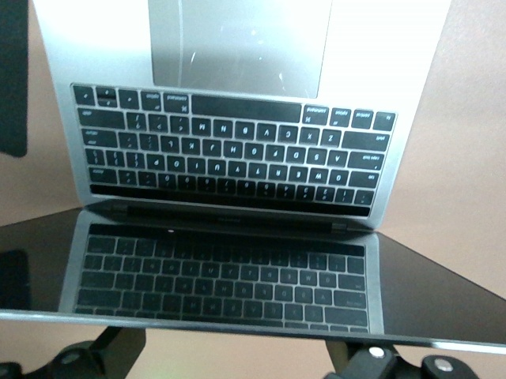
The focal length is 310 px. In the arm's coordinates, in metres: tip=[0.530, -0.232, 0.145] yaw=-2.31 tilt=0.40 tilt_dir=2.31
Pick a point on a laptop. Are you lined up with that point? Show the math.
Laptop: pixel (250, 121)
Going straight down, the gripper lands at: (236, 308)
Gap right in the picture ≈ 0.003 m
Gap up in the picture ≈ 0.064 m
Picture right, in the arm's axes = (cos(yaw), sin(yaw)) = (cos(-2.31), sin(-2.31)) = (-0.674, -0.739)
Picture up, in the arm's axes = (-sin(yaw), cos(yaw)) = (0.739, -0.674)
Move = gap right · picture right + gap up · picture up = 0.003 · (-0.674, -0.739) + 0.064 · (0.739, -0.674) = (0.045, -0.045) m
New position = tip + move = (0.530, -0.232) + (0.045, -0.045) = (0.575, -0.277) m
Length of the move = √(0.045² + (-0.045)²) = 0.064 m
Lined up (within 0.02 m)? 0.064 ≥ 0.02, so no
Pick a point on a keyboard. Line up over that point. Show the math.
Keyboard: pixel (156, 145)
Going straight down, the gripper lands at: (236, 308)
Gap right in the picture ≈ -0.082 m
Gap up in the picture ≈ 0.043 m
Picture right, in the arm's axes = (cos(yaw), sin(yaw)) = (cos(-2.31), sin(-2.31)) = (-0.674, -0.739)
Picture up, in the arm's axes = (-sin(yaw), cos(yaw)) = (0.739, -0.674)
Move = gap right · picture right + gap up · picture up = -0.082 · (-0.674, -0.739) + 0.043 · (0.739, -0.674) = (0.087, 0.032) m
New position = tip + move = (0.530, -0.232) + (0.087, 0.032) = (0.617, -0.200) m
Length of the move = √(0.087² + 0.032²) = 0.093 m
Lined up already (within 0.02 m)? 0.093 ≥ 0.02, so no
